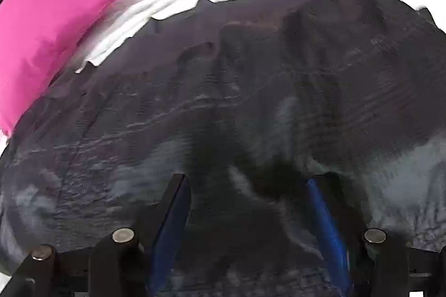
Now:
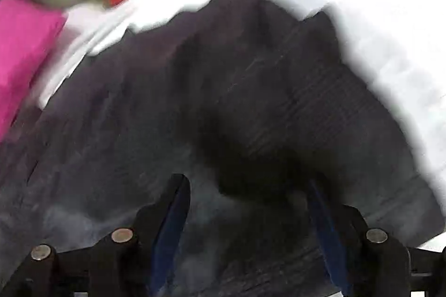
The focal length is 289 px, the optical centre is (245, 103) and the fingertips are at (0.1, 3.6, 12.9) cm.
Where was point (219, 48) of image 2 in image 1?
[332, 24]
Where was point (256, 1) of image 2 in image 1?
out of view
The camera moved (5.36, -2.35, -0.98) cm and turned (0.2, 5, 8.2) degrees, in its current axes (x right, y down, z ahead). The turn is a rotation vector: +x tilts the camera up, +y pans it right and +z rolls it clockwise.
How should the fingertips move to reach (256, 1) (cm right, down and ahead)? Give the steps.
In image 1: out of view, so can't triangulate
Depth ≈ 22.9 cm
Right of the camera ≈ 0.9 cm
Down from the camera ≈ -8.5 cm
Offset = (right, down, depth) - fingertips = (0.9, -8.5, 22.9) - (0.1, 3.6, 12.9) = (0.8, -12.1, 10.0) cm
Would the fingertips close on that exact spot? no
